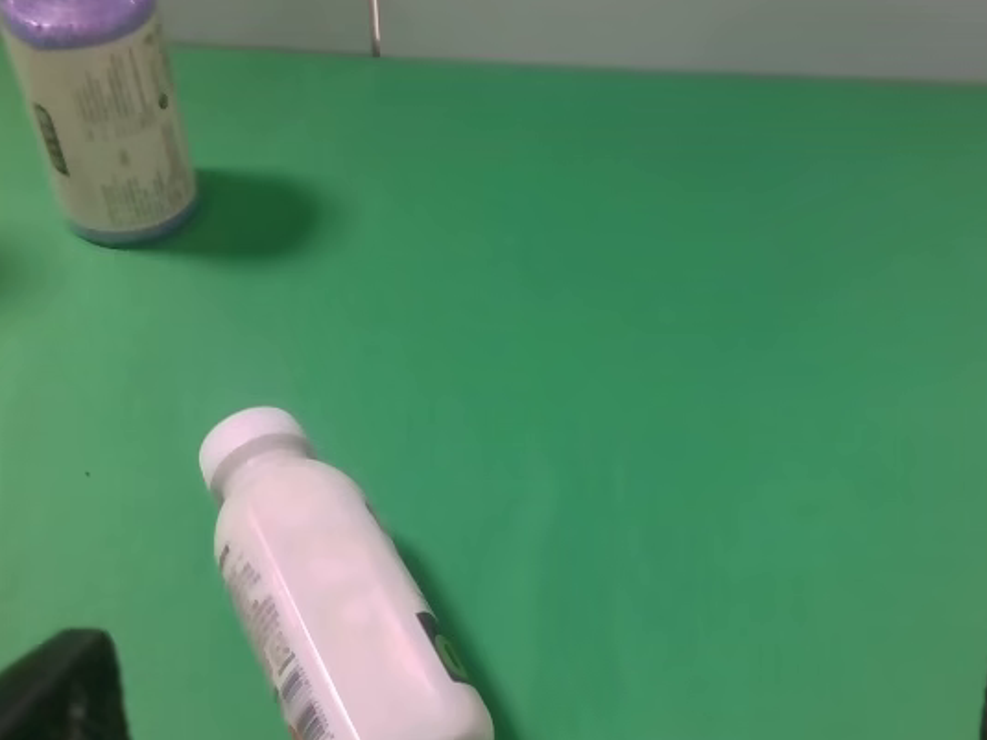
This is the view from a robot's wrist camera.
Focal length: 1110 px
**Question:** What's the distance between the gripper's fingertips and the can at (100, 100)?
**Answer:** About 399 mm

